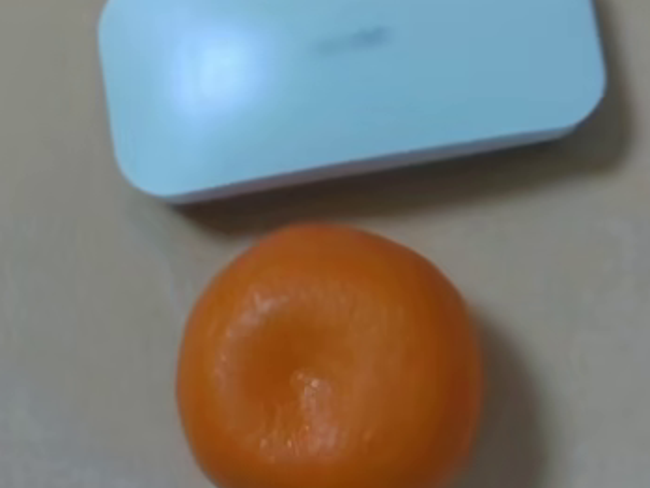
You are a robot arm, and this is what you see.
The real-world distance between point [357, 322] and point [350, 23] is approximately 8.7 centimeters.
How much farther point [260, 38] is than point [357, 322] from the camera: 4.6 centimeters.
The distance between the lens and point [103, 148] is 33.0 centimeters.
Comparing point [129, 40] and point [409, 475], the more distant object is point [129, 40].
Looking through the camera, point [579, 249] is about 31.6 centimeters away.
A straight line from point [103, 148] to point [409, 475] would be 13.8 centimeters long.
